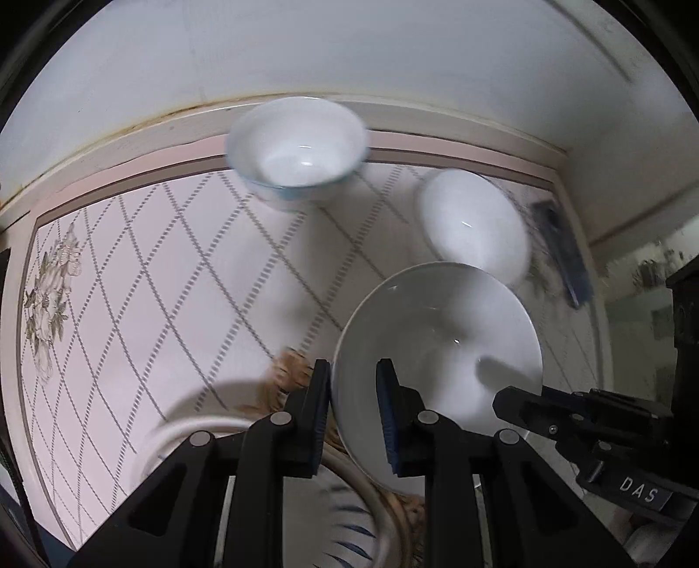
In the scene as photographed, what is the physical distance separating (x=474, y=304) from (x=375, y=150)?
9.11 inches

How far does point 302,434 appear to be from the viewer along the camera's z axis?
0.247 ft

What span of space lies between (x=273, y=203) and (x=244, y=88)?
15.2 centimetres

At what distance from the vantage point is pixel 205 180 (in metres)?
0.24

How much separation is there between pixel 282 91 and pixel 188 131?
0.12 m

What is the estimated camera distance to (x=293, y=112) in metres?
0.21

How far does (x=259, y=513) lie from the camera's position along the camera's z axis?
0.04m

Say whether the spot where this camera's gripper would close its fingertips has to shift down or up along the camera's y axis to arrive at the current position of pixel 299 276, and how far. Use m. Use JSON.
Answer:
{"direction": "up", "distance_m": 0.052}

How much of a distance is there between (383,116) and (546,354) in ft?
1.16

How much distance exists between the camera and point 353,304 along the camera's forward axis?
0.758 feet

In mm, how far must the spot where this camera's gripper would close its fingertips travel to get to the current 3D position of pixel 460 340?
69

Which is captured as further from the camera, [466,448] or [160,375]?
[160,375]

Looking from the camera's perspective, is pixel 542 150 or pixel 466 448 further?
pixel 542 150

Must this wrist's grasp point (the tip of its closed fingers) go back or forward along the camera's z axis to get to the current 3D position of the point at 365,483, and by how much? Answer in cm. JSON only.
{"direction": "forward", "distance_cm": 3.7}

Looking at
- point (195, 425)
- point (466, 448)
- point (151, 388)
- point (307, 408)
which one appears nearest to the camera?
point (466, 448)

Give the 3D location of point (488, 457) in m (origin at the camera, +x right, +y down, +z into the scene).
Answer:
(0.041, 0.049, 0.062)

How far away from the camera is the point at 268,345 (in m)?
0.21

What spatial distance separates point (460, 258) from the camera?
0.833 ft

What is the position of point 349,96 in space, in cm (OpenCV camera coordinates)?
(-0.3, -23.3, 24.9)

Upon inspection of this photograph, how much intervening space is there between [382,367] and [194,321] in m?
0.17

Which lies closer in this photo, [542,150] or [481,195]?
[481,195]

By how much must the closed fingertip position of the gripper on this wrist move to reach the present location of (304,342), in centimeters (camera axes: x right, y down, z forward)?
(-3.8, 0.3, 8.5)

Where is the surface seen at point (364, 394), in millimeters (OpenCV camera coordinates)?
(6, 49, 127)

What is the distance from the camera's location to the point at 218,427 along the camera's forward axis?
155 mm

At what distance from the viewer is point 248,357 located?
8.03 inches

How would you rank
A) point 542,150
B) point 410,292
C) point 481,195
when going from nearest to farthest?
point 410,292 < point 481,195 < point 542,150

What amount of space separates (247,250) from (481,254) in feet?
0.75
